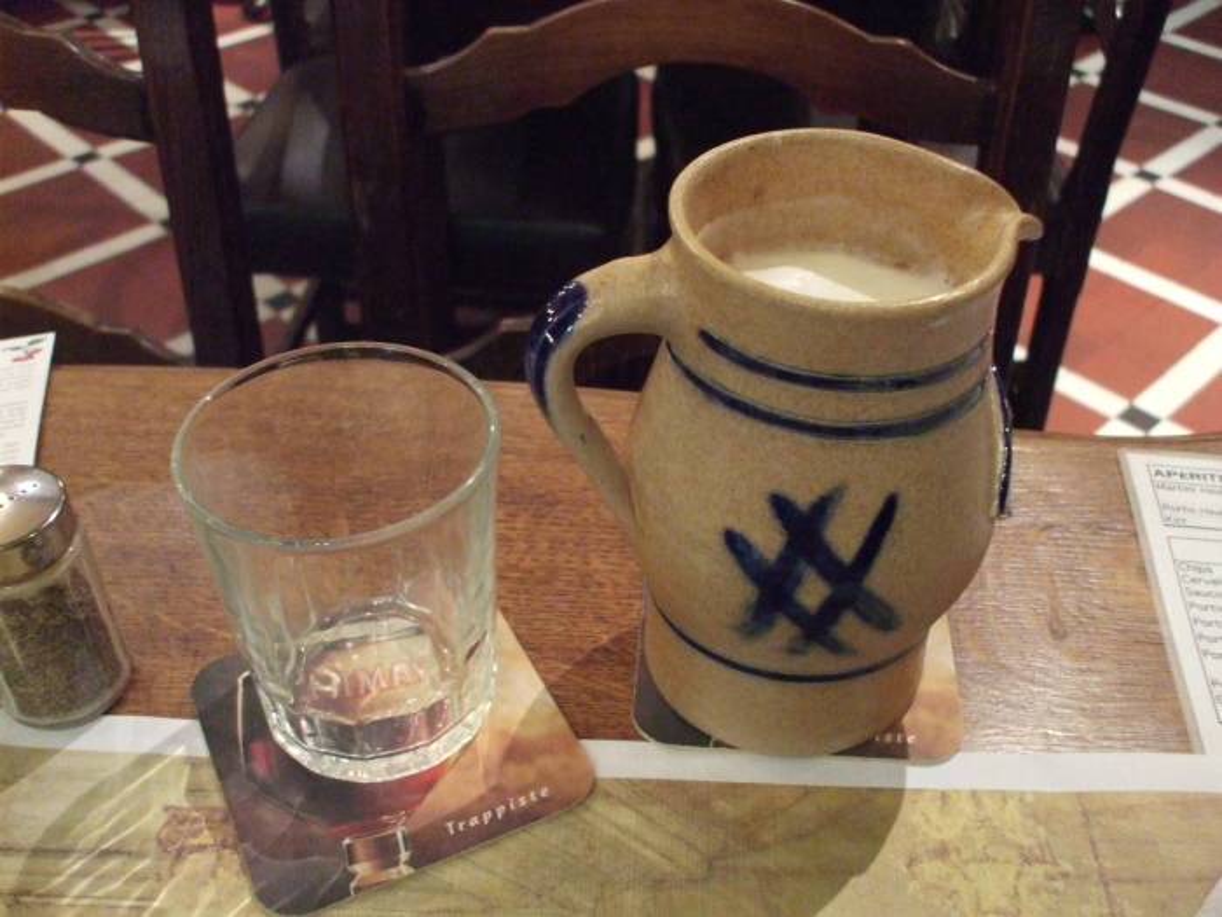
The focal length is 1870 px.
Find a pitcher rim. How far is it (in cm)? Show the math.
Location: (807, 303)
Edge pixels: (667, 205), (1037, 236)
Size in the image = sqrt((1037 - 667)^2 + (236 - 205)^2) = 371 px
Physical size: about 8.5 cm
Depth = focal length * physical size / size in the image = 1870 * 8.5 / 371 = 42.8 cm
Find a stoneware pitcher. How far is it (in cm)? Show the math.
Location: (800, 434)
Edge pixels: (768, 748), (826, 135)
Size in the image = sqrt((826 - 768)^2 + (748 - 135)^2) = 616 px
Physical size: about 14.6 cm
Depth = focal length * physical size / size in the image = 1870 * 14.6 / 616 = 44.3 cm
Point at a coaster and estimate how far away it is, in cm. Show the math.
Location: (391, 814)
Edge pixels: (231, 811), (590, 765)
Size in the image = sqrt((590 - 231)^2 + (811 - 765)^2) = 362 px
Physical size: about 9.3 cm
Depth = focal length * physical size / size in the image = 1870 * 9.3 / 362 = 48.0 cm
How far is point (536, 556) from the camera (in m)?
0.555
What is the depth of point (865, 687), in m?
0.477
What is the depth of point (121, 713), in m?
0.505
